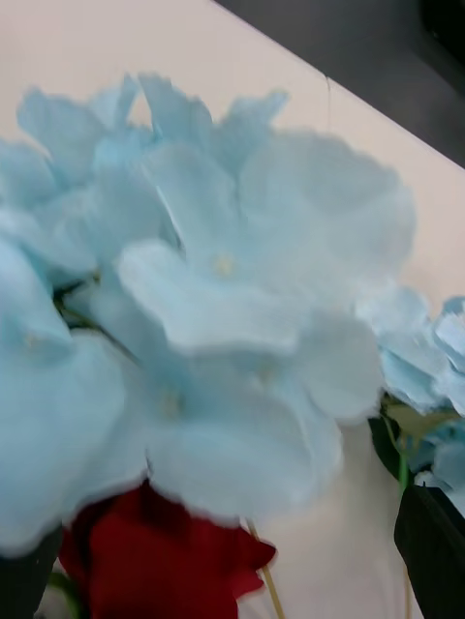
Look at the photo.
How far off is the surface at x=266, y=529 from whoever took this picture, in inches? I'd estimate 8.6 inches.
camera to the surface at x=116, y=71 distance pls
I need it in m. About 0.212 metres from the camera.
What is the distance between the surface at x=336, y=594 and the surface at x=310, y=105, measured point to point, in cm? 34.5 centimetres or so.
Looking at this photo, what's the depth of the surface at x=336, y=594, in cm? Its depth is about 23.7 centimetres.
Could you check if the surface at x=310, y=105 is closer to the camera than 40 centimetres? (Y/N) Y
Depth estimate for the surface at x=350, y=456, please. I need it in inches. 10.3 inches from the camera.
